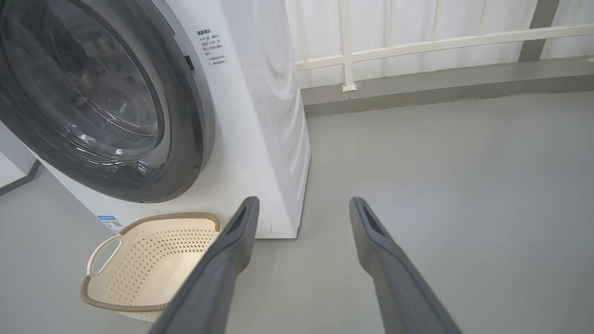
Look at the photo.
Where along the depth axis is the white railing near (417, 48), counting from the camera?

0.988 m

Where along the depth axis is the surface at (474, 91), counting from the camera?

0.948 m

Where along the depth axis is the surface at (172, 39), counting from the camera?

0.279 m

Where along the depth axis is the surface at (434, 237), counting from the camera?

0.494 m

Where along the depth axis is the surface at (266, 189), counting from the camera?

0.460 m

